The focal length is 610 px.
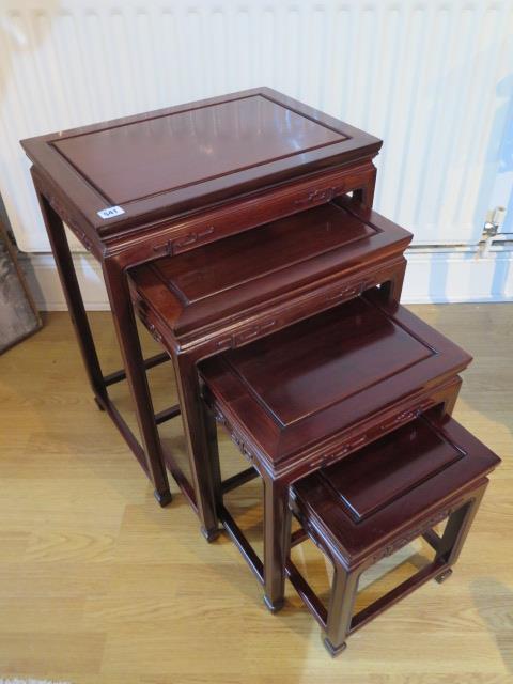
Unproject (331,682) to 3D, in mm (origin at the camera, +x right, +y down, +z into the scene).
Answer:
(129, 585, 1043)

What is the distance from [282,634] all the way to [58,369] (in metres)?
0.95

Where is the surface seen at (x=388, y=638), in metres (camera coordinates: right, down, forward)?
(0.24, 0.54, 1.10)

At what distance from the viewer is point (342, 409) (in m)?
0.90

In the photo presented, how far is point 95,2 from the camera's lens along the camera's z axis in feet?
4.38

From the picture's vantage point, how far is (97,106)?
147cm

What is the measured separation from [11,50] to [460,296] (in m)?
1.39

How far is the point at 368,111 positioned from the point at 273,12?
32cm

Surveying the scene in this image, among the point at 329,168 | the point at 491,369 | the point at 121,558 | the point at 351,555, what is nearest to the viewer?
the point at 351,555

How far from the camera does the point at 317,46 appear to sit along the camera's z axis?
140cm

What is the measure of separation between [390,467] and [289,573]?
1.02ft

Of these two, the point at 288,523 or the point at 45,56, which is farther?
the point at 45,56

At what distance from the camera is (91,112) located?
1.48 metres

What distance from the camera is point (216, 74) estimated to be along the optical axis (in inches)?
56.7

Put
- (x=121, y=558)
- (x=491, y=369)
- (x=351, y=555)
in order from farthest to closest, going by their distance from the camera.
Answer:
(x=491, y=369) → (x=121, y=558) → (x=351, y=555)

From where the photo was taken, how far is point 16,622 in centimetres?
114

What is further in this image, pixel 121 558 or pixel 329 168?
pixel 121 558

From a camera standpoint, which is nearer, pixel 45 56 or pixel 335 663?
pixel 335 663

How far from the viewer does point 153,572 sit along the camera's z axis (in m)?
1.22

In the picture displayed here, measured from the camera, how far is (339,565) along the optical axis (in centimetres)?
88

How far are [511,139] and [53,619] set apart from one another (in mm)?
1537

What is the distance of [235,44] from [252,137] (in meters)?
0.43

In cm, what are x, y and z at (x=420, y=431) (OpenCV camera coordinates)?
(27, 15, 101)
